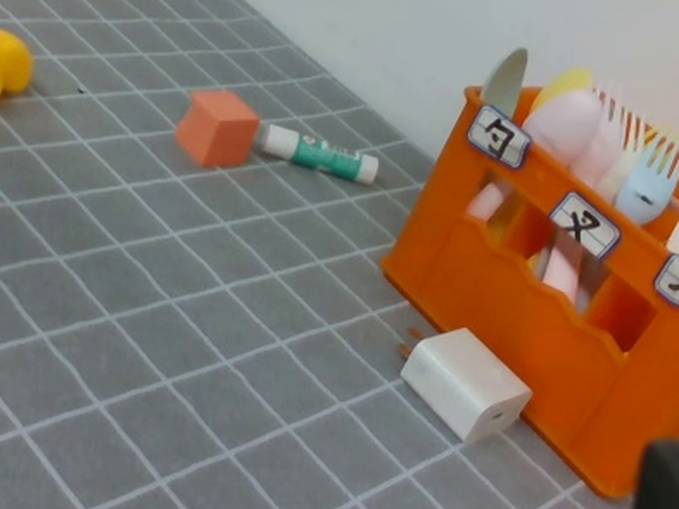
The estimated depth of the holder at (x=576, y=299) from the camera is 578 mm.
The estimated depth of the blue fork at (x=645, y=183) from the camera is 584 mm.
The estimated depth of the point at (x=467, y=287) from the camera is 613 mm.
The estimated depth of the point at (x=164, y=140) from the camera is 674 mm.
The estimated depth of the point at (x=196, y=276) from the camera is 573 mm.
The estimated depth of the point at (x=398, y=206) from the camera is 730 mm.
